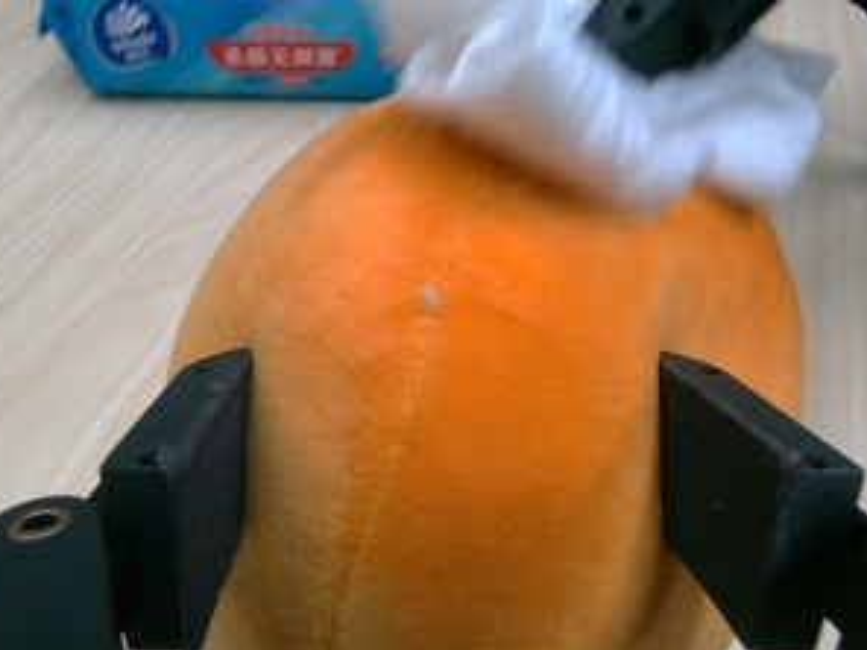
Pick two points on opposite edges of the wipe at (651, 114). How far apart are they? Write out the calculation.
Physical size: about 7.1 cm
Opposite edges: (403, 61), (810, 149)
Size in pixels = sqrt((810 - 403)^2 + (149 - 61)^2) = 416 px
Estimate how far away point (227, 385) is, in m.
0.080
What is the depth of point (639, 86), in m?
0.095
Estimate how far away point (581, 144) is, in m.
0.092
